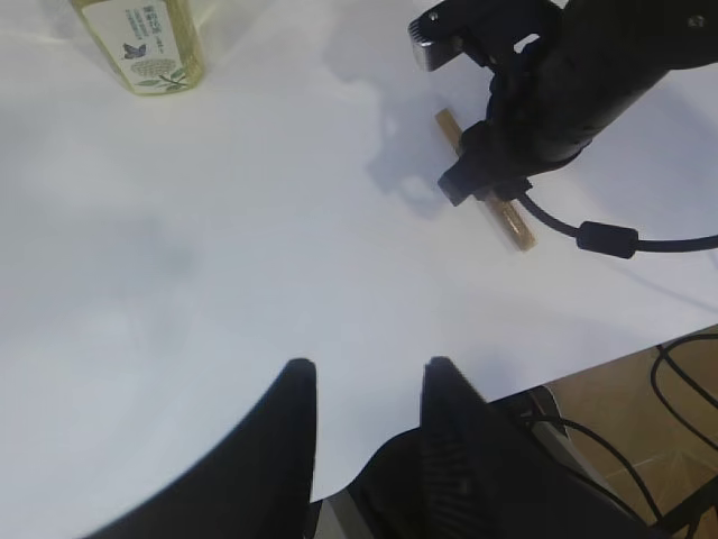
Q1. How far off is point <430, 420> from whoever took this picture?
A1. Roughly 0.106m from the viewpoint.

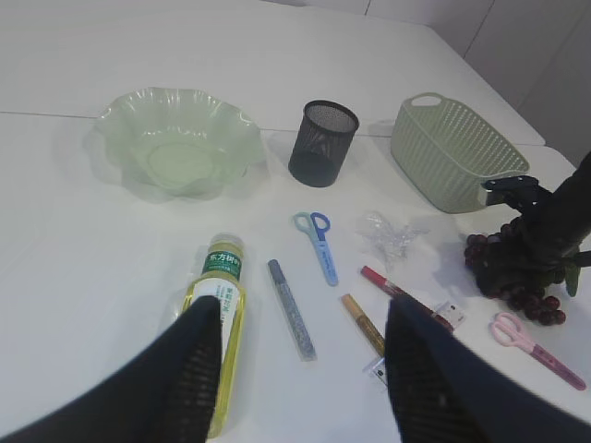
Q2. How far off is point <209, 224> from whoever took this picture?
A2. Roughly 0.579m from the viewpoint.

